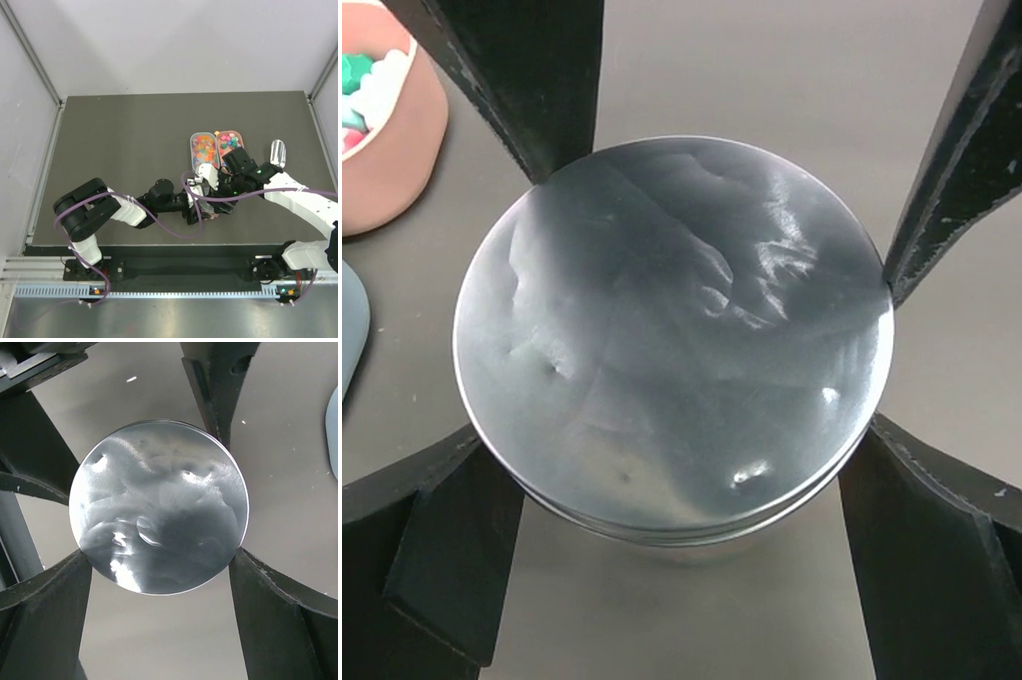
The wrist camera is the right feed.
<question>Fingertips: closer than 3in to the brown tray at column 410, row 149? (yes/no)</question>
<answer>no</answer>
